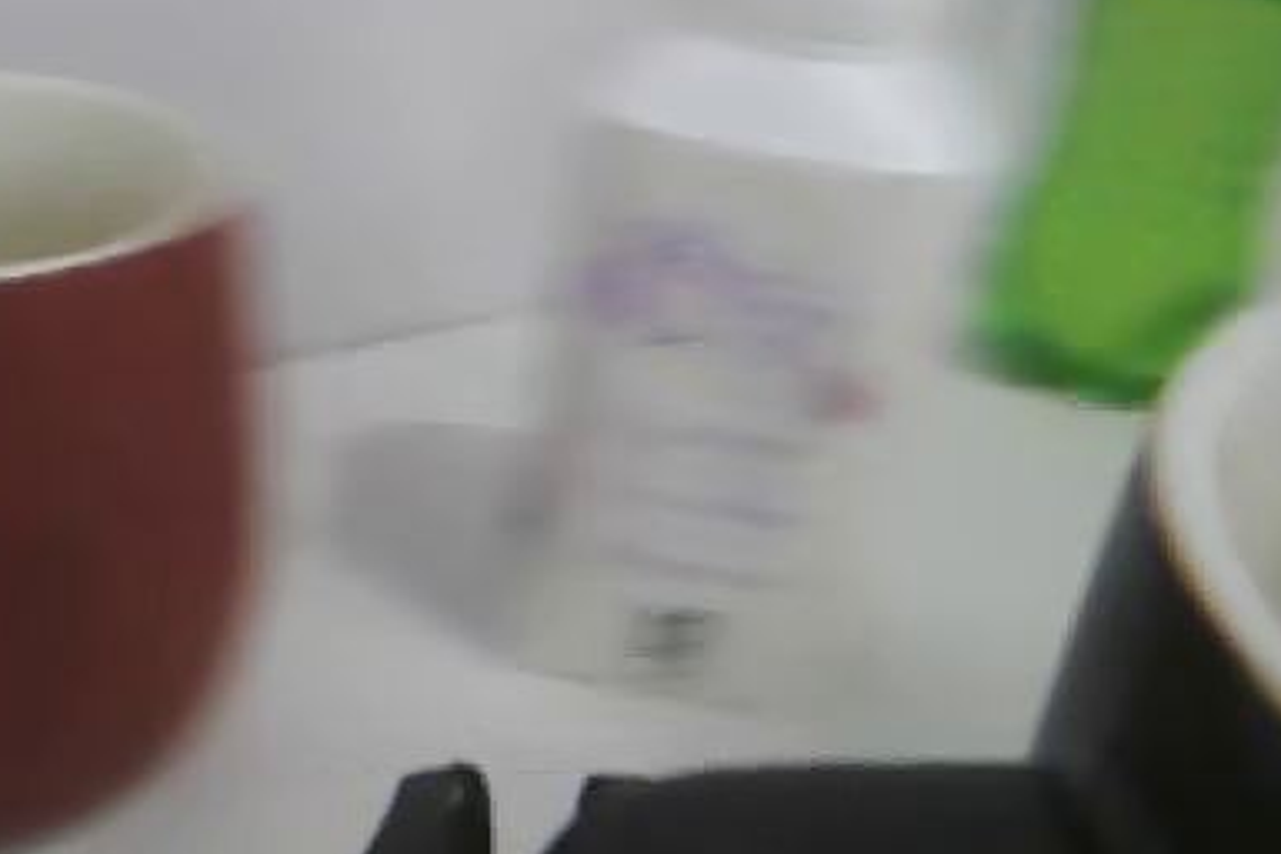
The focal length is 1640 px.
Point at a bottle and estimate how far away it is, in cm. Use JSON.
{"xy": [792, 148], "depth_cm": 21.9}
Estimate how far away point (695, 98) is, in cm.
22.3
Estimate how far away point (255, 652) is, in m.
0.264
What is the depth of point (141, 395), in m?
0.203
